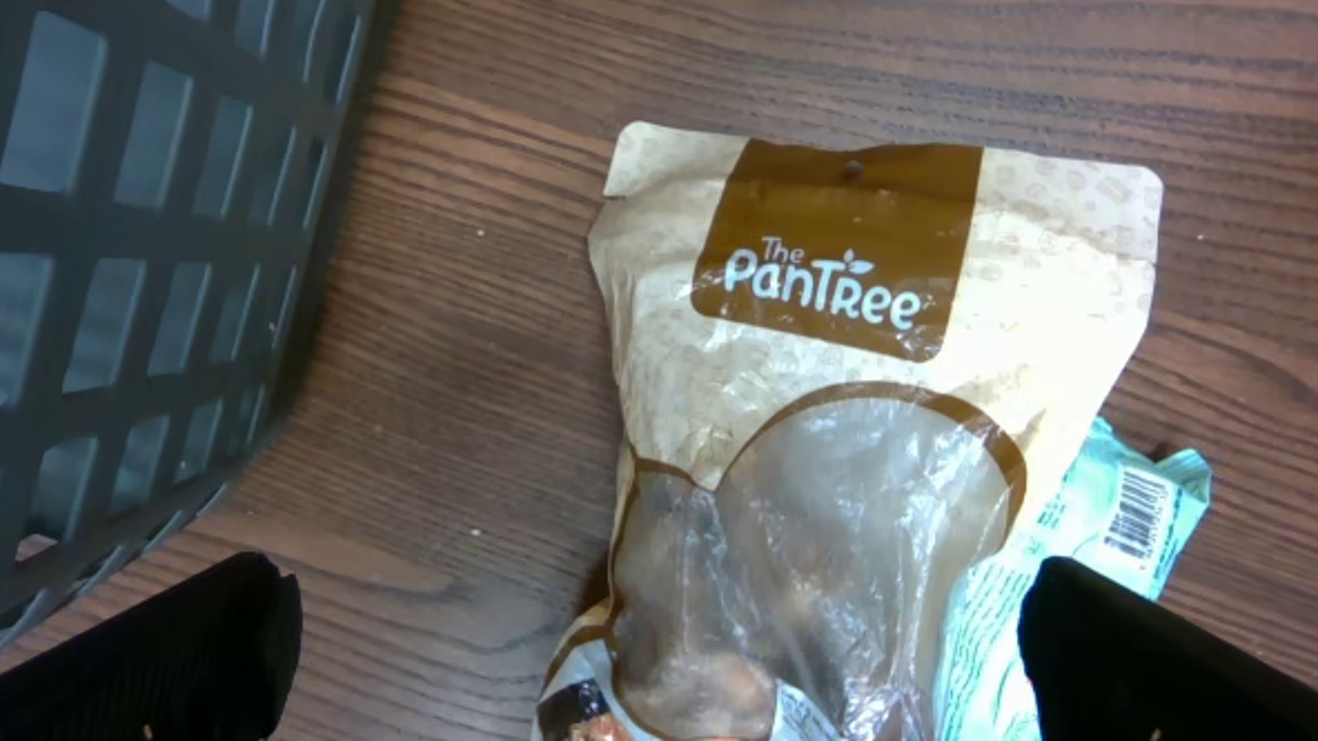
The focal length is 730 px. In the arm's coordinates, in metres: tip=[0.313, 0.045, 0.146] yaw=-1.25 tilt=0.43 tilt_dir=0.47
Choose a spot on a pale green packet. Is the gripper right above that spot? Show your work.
Pale green packet: at (1118, 517)
Spot straight below the gripper: (656, 450)
Error right in the image ~ 0.138 m
Error up in the image ~ -0.020 m
Image right, in the arm's axes = (cos(yaw), sin(yaw)) = (cos(-1.25), sin(-1.25)) = (0.315, -0.949)
Image up, in the arm's axes = (-sin(yaw), cos(yaw)) = (0.949, 0.315)
Move = error right * image right + error up * image up = 0.138 * (0.315, -0.949) + (-0.020) * (0.949, 0.315) = (0.024, -0.137) m
Goal = tip + move = (0.313, 0.045) + (0.024, -0.137) = (0.337, -0.092) m
Length of the move = sqrt(0.024**2 + (-0.137)**2) = 0.139 m
Lined up (within 0.02 m)? 0.139 >= 0.02, so no
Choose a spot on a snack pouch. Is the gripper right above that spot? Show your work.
Snack pouch: at (878, 299)
Spot straight below the gripper: (656, 450)
Error right in the image ~ 0.059 m
Error up in the image ~ 0.044 m
Image right, in the arm's axes = (cos(yaw), sin(yaw)) = (cos(-1.25), sin(-1.25)) = (0.315, -0.949)
Image up, in the arm's axes = (-sin(yaw), cos(yaw)) = (0.949, 0.315)
Move = error right * image right + error up * image up = 0.059 * (0.315, -0.949) + 0.044 * (0.949, 0.315) = (0.060, -0.042) m
Goal = tip + move = (0.313, 0.045) + (0.060, -0.042) = (0.373, 0.003) m
Length of the move = sqrt(0.060**2 + (-0.042)**2) = 0.073 m
Lined up (within 0.02 m)? 0.073 >= 0.02, so no
